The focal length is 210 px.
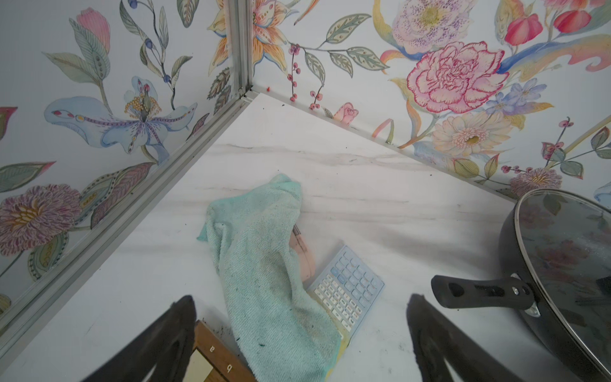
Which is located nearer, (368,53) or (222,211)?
(222,211)

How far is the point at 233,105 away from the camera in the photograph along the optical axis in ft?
1.77

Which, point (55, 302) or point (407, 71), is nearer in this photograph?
point (55, 302)

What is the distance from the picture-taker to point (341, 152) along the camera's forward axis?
463 mm

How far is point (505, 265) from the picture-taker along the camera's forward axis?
0.33m

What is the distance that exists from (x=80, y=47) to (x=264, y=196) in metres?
0.28

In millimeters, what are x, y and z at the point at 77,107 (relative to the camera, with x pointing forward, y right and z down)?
(265, -279, -91)

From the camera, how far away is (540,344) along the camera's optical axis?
0.32m

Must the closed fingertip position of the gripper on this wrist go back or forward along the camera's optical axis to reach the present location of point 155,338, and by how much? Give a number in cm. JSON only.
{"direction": "back", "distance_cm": 2.5}

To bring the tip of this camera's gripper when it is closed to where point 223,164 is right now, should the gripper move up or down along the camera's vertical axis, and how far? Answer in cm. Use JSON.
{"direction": "up", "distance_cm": 8.9}

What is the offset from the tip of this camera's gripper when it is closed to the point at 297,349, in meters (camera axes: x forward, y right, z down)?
(0.146, -0.007, 0.121)

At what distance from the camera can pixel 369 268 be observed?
338mm

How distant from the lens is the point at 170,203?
1.106 ft

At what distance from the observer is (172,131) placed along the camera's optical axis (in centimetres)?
41.9

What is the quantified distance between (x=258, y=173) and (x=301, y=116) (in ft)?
0.62

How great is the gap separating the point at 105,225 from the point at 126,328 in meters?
0.18

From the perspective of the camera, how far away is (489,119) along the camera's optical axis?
432mm

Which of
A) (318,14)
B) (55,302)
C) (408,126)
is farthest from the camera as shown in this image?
(408,126)

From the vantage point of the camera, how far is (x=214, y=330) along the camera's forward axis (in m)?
0.26

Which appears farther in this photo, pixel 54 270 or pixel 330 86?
pixel 330 86

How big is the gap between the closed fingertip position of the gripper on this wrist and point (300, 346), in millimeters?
190

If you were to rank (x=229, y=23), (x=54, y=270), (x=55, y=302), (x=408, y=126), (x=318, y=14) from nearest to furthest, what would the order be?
1. (x=55, y=302)
2. (x=54, y=270)
3. (x=318, y=14)
4. (x=229, y=23)
5. (x=408, y=126)

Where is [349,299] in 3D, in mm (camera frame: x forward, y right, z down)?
(294, 64, 146)

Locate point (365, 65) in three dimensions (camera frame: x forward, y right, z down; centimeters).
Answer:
(44.5, 13.1, -23.5)

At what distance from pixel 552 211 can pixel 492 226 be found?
0.284 ft

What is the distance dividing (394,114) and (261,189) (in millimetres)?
348

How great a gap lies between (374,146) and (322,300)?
0.34 m
